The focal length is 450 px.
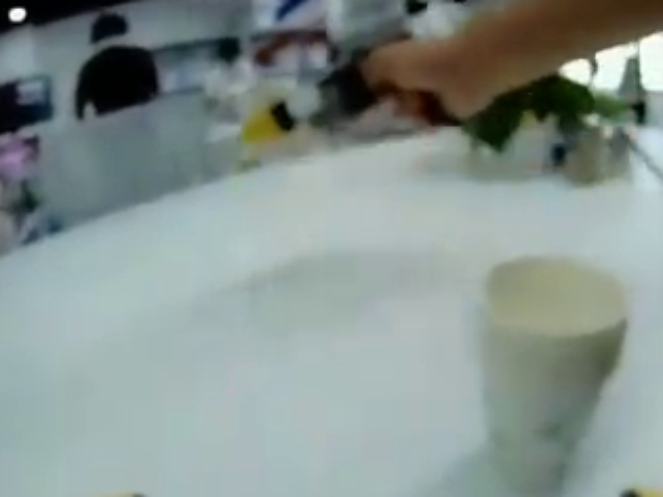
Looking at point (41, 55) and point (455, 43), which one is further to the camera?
point (41, 55)

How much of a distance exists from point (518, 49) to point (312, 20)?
5.73 m

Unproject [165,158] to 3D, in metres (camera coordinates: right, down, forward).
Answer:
(-0.450, -0.250, 1.143)

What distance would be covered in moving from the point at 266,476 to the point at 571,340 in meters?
0.18

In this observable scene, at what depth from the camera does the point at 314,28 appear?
5.33 meters

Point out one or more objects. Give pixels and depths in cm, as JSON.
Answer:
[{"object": "white paper cup", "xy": [552, 367], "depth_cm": 15.5}, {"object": "white table", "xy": [262, 422], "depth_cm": 28.3}, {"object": "potted plant", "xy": [548, 116], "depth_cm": 76.9}]

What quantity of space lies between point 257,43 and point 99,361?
5.46 metres

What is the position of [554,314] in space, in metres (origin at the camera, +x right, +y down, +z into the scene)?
(0.091, 0.025, 0.165)

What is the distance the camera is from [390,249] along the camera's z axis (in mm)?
538

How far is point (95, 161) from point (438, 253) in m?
0.95

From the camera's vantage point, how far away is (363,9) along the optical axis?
33.8 centimetres

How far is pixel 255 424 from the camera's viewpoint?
0.927ft

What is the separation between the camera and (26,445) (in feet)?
0.91

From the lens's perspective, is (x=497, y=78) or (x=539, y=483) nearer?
(x=539, y=483)

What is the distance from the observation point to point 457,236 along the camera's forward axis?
55.0 centimetres

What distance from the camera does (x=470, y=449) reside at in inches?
9.14

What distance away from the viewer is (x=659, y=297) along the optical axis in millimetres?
345

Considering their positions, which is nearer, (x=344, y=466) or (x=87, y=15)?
(x=344, y=466)
